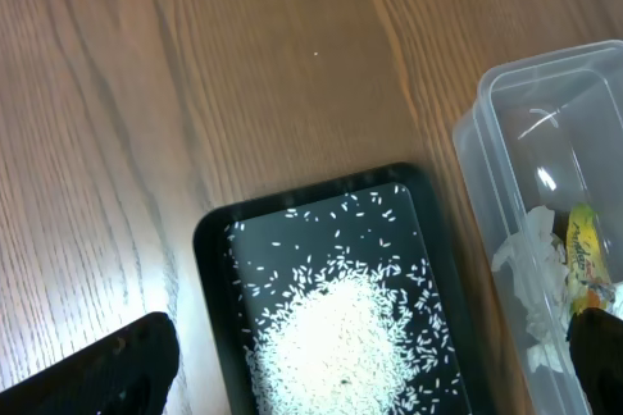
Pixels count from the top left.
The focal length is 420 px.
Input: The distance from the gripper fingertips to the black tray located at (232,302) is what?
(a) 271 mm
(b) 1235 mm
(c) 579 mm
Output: (a)
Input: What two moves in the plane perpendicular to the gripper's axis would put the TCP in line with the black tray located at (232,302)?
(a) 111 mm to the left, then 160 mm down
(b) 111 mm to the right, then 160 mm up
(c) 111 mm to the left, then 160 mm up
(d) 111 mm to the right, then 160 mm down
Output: (a)
